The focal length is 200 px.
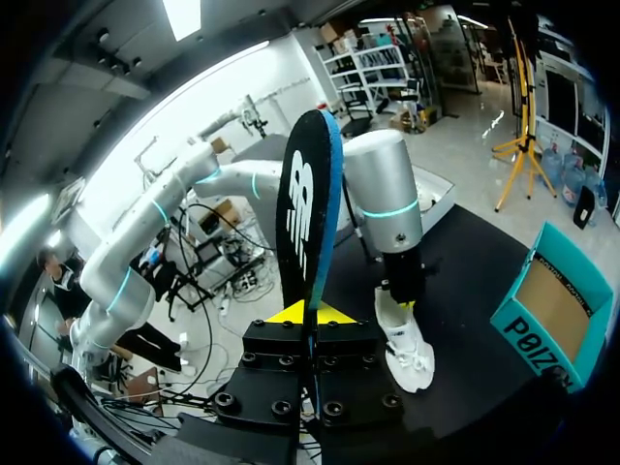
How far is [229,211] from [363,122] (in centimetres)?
275.8

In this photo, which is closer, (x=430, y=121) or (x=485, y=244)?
(x=485, y=244)

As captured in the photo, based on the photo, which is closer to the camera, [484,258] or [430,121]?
[484,258]

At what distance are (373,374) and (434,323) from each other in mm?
510

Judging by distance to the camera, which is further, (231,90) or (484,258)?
(231,90)

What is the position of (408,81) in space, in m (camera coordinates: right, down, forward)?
(1.450, -2.200, 2.240)

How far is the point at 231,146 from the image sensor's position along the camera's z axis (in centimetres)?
398.0

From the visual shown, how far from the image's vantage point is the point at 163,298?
93.28 inches

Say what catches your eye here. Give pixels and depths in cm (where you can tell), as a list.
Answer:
- insole [308, 207]
- sneaker [407, 343]: 35.7 cm

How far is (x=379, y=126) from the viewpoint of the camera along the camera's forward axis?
3.298m

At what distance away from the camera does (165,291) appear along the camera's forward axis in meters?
1.860

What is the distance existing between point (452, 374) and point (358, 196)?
0.482m

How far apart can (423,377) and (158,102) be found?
16.865 feet

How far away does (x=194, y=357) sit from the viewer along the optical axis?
1.490 metres

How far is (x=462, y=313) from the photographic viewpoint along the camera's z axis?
40.0 cm

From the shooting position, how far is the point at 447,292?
463 millimetres

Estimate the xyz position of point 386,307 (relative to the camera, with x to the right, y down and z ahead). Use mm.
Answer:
(165, 176, 411)

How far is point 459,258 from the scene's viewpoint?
50.6 cm
